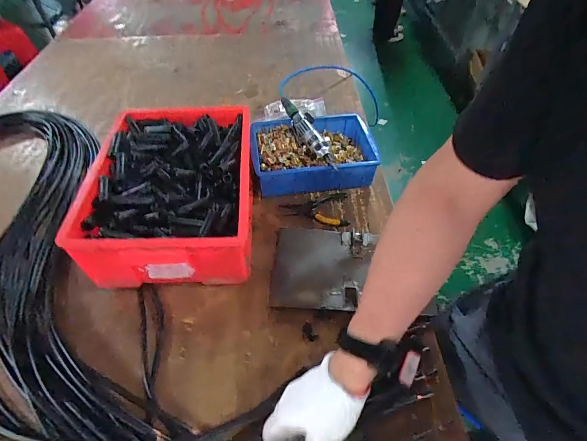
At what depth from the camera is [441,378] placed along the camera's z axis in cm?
51.4

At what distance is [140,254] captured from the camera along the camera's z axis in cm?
52.4

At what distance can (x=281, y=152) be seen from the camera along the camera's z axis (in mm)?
772

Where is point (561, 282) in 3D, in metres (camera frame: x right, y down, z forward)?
(0.272, 0.063, 0.333)

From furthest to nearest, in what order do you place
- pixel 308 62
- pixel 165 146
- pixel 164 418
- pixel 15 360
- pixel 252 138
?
1. pixel 308 62
2. pixel 252 138
3. pixel 165 146
4. pixel 15 360
5. pixel 164 418

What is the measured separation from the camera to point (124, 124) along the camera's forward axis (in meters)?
0.724

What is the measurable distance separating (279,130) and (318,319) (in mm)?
481

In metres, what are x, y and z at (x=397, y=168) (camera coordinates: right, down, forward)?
(0.670, -0.332, 2.106)

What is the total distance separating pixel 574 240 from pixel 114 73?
130.6 centimetres

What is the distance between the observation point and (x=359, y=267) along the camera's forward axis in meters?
0.648

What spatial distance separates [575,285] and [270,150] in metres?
0.610

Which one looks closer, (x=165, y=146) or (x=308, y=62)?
(x=165, y=146)

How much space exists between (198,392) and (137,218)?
0.311 m

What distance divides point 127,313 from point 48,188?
0.409 meters

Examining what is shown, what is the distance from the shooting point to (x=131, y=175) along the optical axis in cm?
63.7

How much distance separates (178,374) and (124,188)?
1.136 feet

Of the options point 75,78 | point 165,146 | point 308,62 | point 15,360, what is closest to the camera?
point 15,360

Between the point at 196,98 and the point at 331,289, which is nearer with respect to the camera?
the point at 331,289

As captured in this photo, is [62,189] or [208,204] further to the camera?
[62,189]

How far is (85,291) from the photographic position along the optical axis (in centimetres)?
61.5

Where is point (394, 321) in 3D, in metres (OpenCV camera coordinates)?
(0.116, 0.115, 0.375)

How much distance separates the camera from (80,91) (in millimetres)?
1098

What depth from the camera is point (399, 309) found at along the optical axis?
1.237ft
